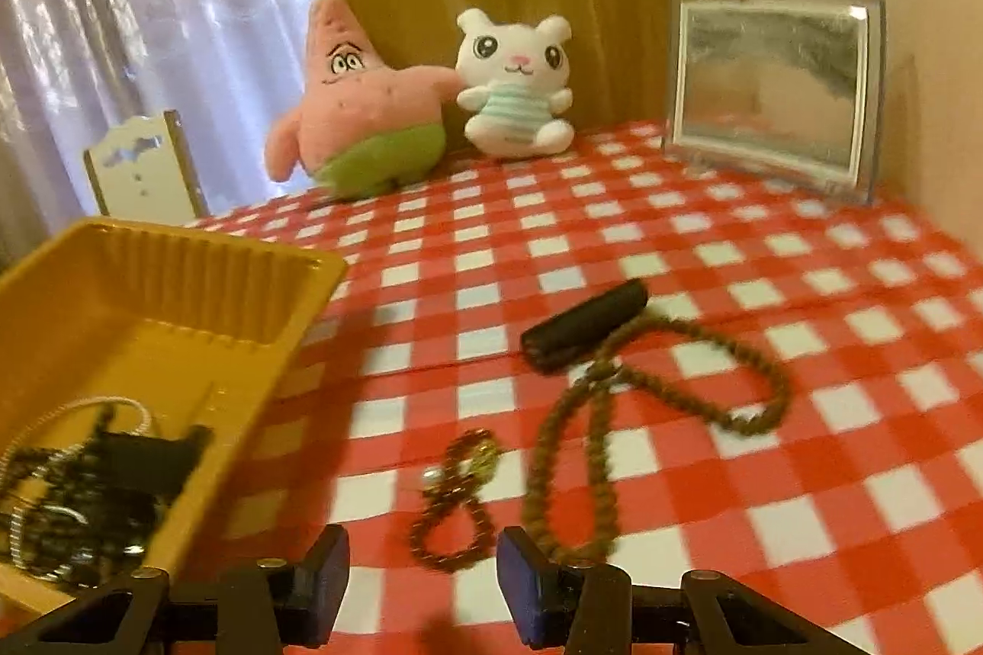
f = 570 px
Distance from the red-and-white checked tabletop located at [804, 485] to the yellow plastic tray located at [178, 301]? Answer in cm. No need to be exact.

Just about 38 cm.

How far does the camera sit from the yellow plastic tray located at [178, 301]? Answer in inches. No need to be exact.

15 in or so.

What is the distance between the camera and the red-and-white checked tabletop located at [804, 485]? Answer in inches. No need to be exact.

The depth is 7 in.

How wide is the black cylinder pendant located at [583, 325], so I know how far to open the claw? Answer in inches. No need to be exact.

1 in wide.

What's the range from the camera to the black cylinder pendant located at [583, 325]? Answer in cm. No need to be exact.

28 cm.

